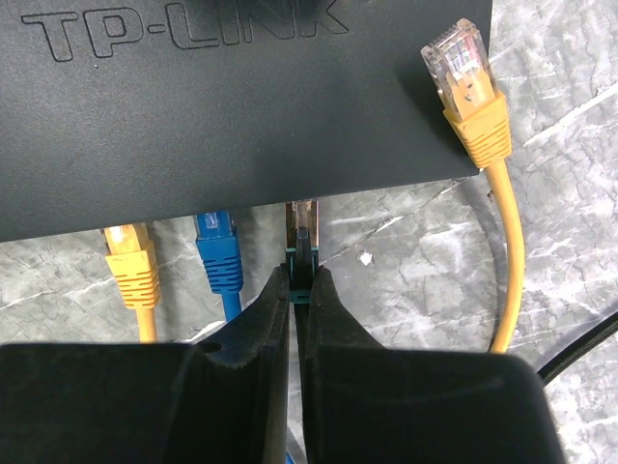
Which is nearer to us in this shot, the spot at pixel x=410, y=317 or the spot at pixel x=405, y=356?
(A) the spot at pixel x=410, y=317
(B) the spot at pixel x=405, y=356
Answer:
B
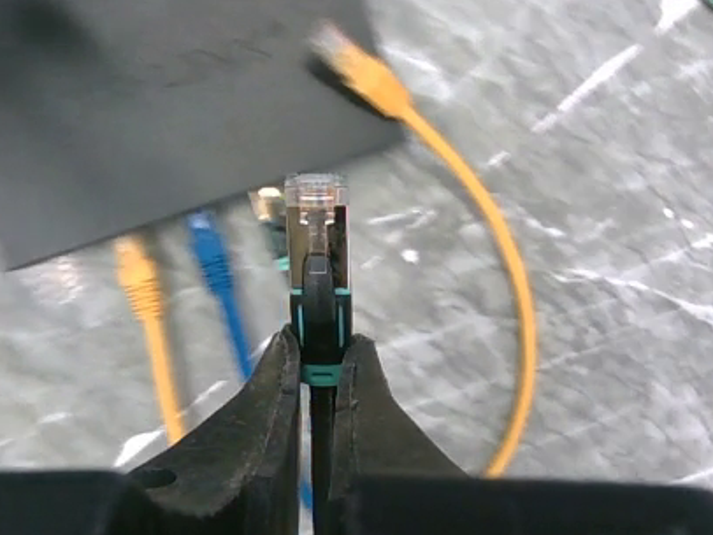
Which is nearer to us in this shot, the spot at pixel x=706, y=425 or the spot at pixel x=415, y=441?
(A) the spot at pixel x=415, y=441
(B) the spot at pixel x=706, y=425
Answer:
A
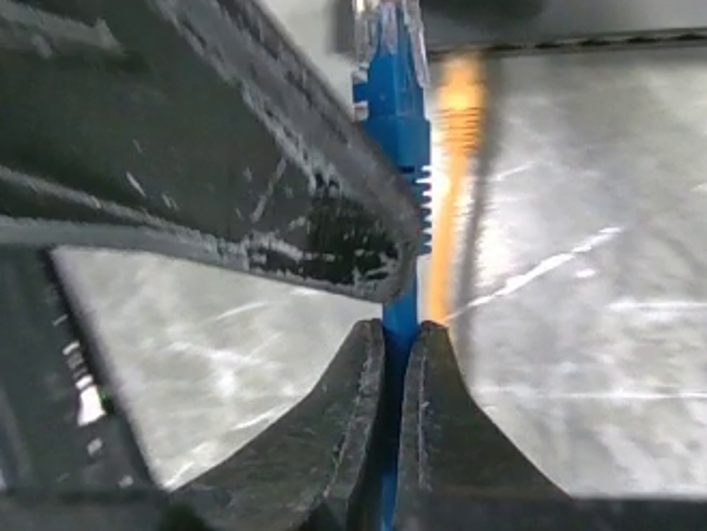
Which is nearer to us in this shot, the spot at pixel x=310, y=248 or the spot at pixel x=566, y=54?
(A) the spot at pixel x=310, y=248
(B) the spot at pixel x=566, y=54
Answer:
A
